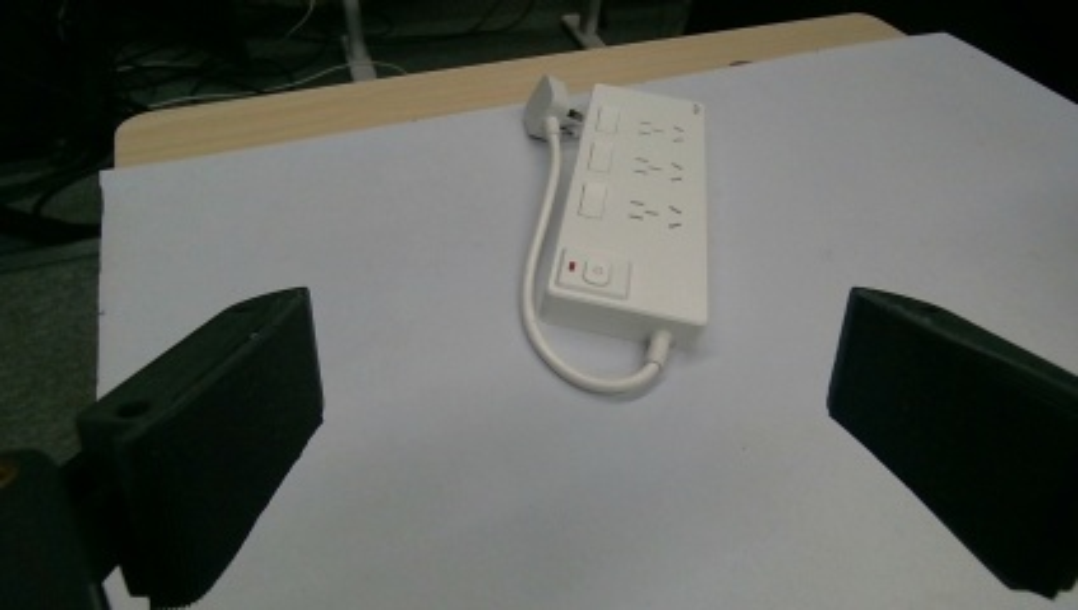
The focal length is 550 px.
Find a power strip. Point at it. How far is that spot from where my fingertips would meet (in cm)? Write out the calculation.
Where the fingertips would meet: at (588, 315), depth: about 11.2 cm
Power strip: at (626, 280), depth: about 29.3 cm
Forward = object depth - fingertip depth = 29.3 - 11.2 = 18.1 cm
Right of the fingertips: about 3.6 cm
Down from the fingertips: about -1.5 cm
Distance = sqrt(forward^2 + right^2 + down^2) = sqrt(18.1^2 + 3.6^2 + (-1.5)^2) = 18.5 cm
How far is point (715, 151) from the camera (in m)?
0.417
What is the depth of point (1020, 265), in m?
0.370
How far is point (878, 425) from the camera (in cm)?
8.5
